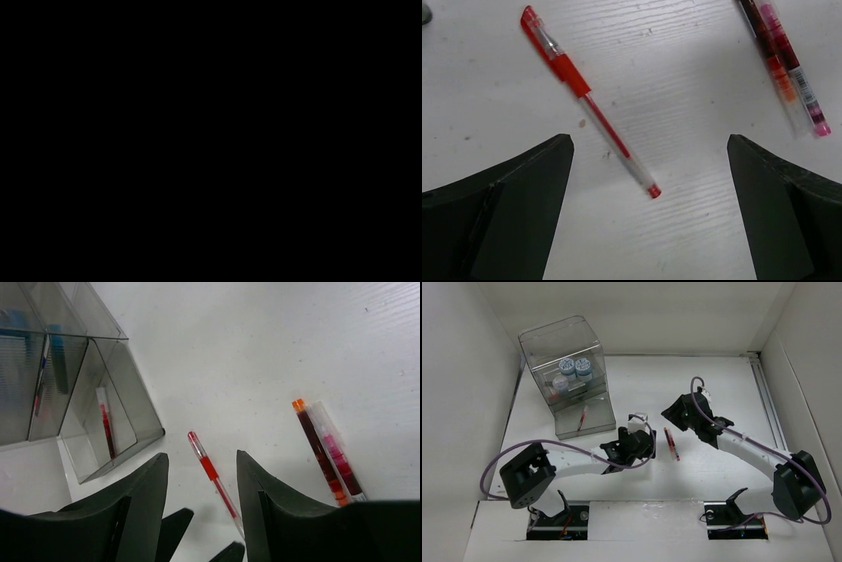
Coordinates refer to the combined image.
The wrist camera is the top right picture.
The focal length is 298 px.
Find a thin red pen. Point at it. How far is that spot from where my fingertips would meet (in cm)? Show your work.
Where the fingertips would meet: at (648, 140), depth ≈ 14.9 cm
Thin red pen: at (587, 99), depth ≈ 19.7 cm
Ahead = object depth − fingertip depth = 19.7 − 14.9 = 4.8 cm
Right of the fingertips ≈ -4.3 cm
Down from the fingertips ≈ -2.2 cm
Total distance = √(ahead² + right² + down²) = √(4.8² + (-4.3)² + (-2.2)²) = 6.8 cm
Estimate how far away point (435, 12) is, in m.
0.181
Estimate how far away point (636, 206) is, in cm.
20.4
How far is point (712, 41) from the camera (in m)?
0.217
